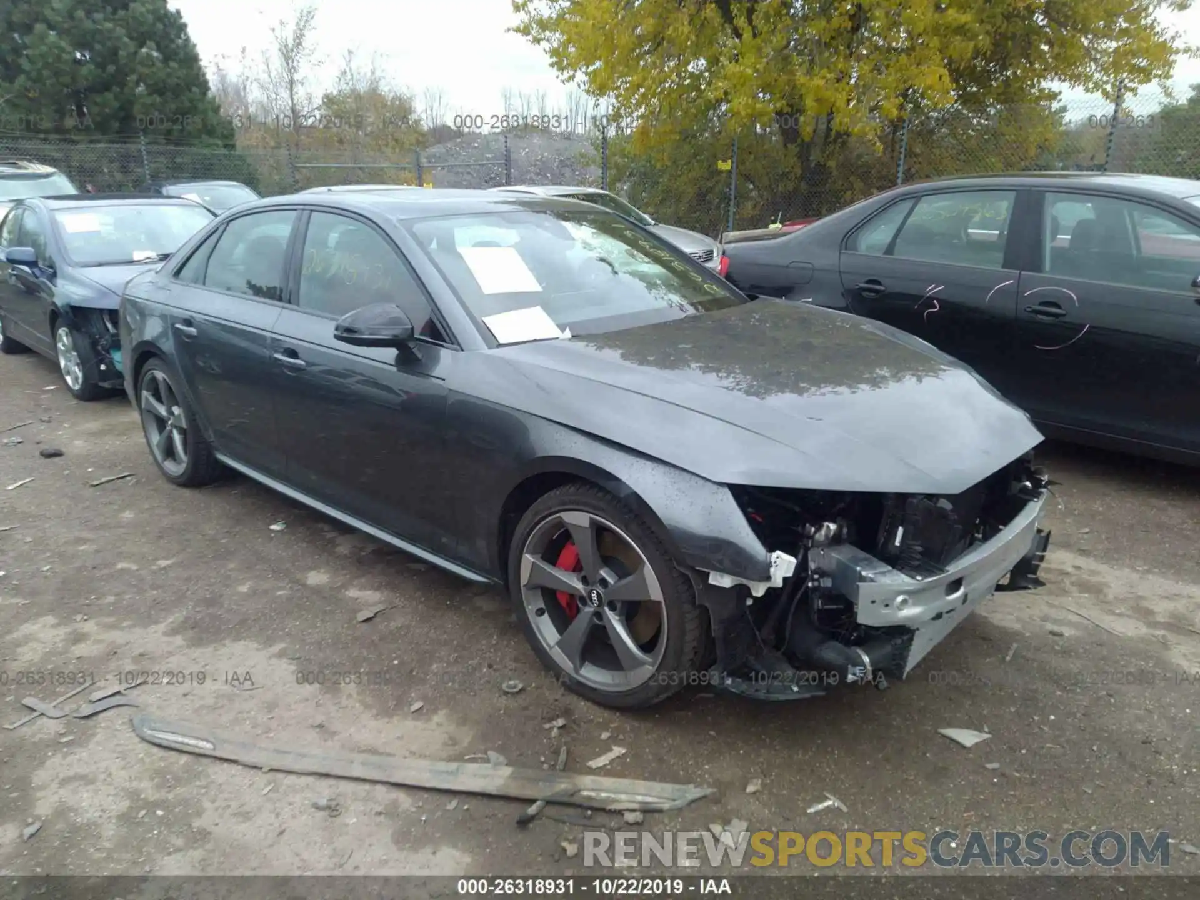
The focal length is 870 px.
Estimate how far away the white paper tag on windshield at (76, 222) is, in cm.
718.4
